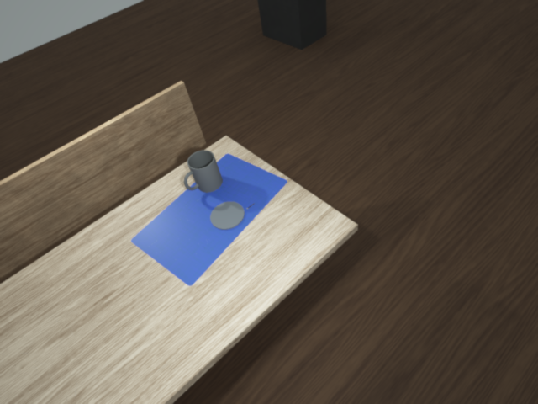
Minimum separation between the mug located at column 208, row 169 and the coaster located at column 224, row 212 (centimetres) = 6.2
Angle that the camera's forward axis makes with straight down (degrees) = 41
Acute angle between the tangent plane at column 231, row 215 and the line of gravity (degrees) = 90
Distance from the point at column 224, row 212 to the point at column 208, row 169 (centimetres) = 12.9
